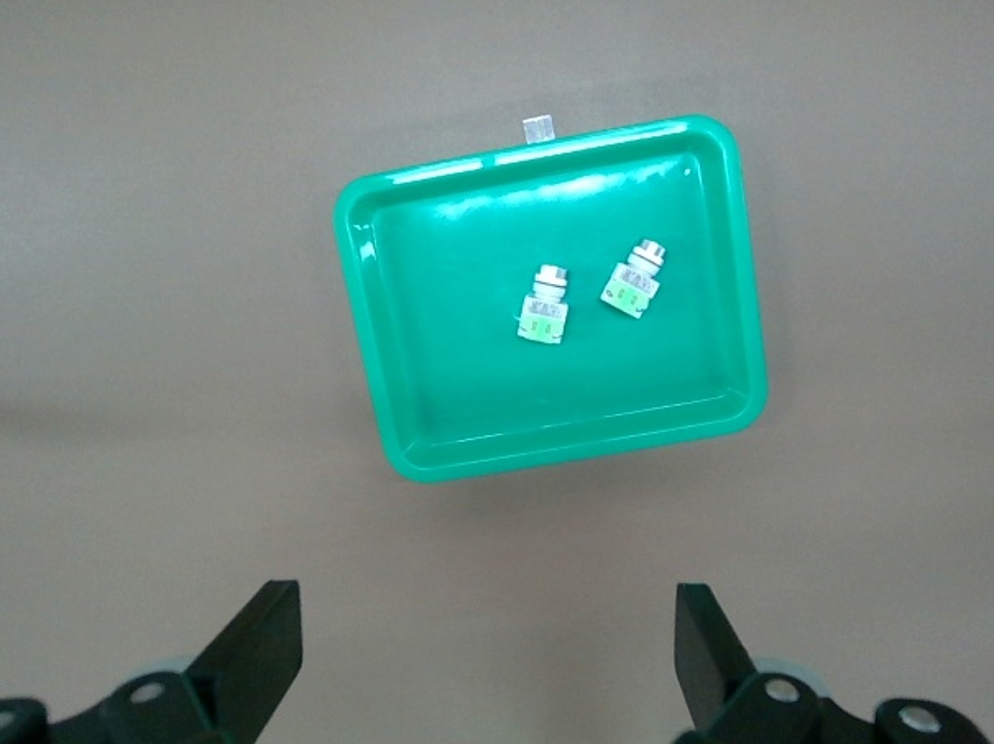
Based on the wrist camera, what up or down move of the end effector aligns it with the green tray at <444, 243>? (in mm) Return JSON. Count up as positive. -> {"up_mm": 125}
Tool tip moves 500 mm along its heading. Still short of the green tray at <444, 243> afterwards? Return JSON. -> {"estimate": false}
